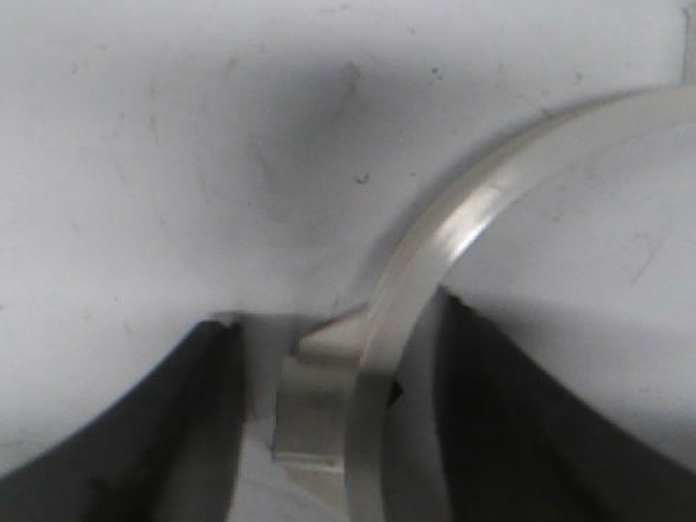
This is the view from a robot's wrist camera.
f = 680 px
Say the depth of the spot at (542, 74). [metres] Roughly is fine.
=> 0.12 metres
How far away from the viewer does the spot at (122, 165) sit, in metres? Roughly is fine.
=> 0.12 metres
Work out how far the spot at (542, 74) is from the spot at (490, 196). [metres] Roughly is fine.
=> 0.03 metres
